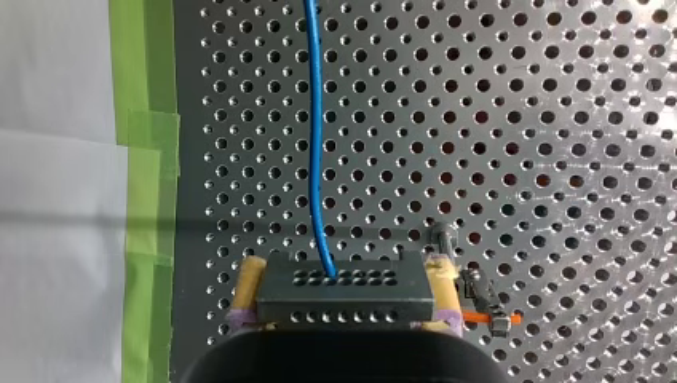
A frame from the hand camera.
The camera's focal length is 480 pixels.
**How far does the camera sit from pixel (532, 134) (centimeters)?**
31.1 cm.

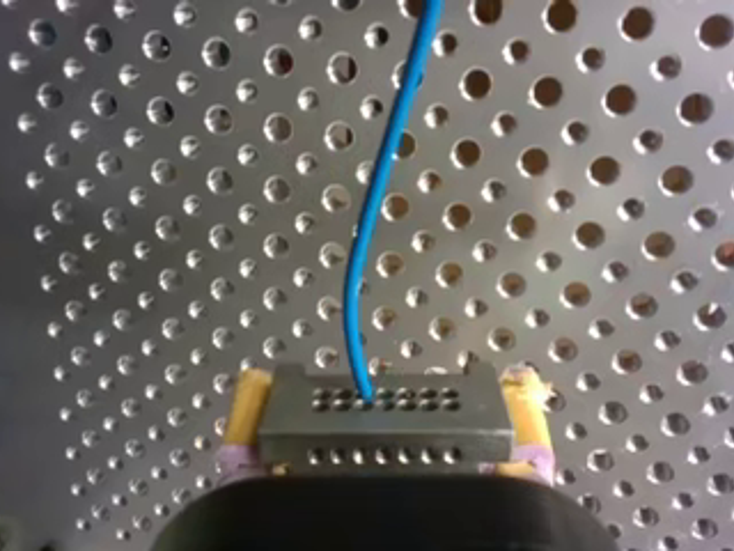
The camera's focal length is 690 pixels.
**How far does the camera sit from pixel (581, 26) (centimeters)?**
19.0 cm.

